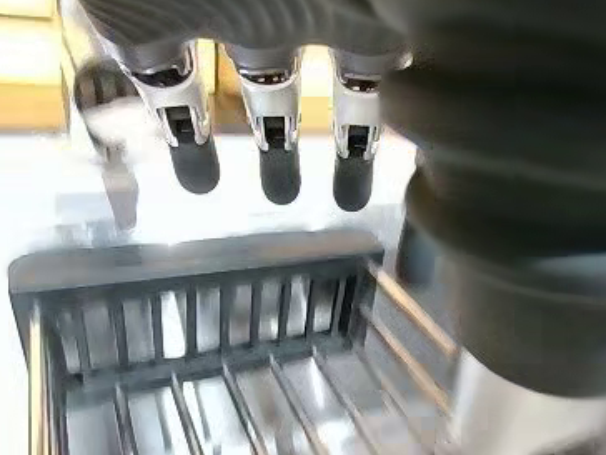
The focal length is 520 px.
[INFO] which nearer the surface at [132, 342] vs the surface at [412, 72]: the surface at [412, 72]
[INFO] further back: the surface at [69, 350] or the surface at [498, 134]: the surface at [69, 350]
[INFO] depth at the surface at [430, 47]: 0.064 m
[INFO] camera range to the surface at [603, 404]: 0.098 m
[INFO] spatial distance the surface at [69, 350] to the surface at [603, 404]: 0.290 m
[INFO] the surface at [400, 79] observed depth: 0.071 m
